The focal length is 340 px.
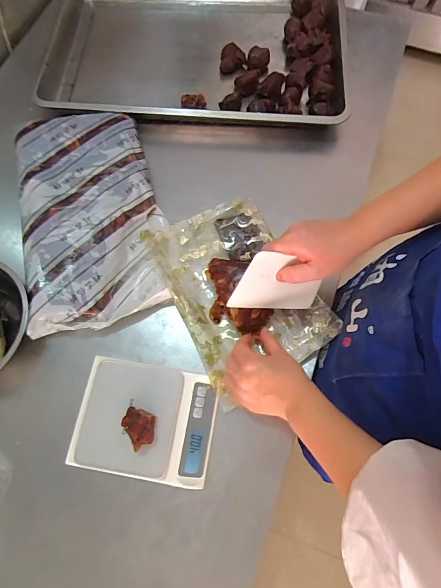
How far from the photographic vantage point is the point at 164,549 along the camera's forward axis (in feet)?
1.453

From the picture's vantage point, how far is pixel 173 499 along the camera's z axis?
0.457 m

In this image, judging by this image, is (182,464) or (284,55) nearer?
(182,464)

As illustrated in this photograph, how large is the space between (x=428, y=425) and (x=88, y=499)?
430mm

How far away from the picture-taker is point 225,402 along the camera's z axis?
1.586ft

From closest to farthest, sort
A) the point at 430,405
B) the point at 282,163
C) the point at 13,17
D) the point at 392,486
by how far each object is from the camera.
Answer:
1. the point at 392,486
2. the point at 430,405
3. the point at 282,163
4. the point at 13,17

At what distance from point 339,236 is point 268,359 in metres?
0.176

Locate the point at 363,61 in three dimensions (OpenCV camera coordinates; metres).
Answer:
(0.303, -0.492, 0.713)

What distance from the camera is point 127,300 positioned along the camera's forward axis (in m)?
0.524

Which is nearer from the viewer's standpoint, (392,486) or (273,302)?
(392,486)

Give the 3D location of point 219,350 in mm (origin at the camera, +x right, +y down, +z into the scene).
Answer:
(-2, 86, 510)

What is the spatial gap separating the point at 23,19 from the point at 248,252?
2.453 feet

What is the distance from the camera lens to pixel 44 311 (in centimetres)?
48.9

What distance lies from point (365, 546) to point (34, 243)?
0.539m

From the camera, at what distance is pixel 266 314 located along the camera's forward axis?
49.7 cm

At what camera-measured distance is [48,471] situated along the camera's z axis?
47.1 centimetres

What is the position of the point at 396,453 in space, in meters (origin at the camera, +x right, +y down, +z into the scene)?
(0.146, 0.133, 0.279)

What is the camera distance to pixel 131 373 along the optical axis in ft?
1.563

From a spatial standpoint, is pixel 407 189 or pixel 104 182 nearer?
pixel 407 189

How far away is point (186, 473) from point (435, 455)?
0.303m

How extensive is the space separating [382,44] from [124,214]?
0.675 metres

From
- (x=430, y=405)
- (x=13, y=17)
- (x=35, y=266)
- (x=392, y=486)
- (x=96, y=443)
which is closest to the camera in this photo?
(x=392, y=486)

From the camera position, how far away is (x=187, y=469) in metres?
0.454
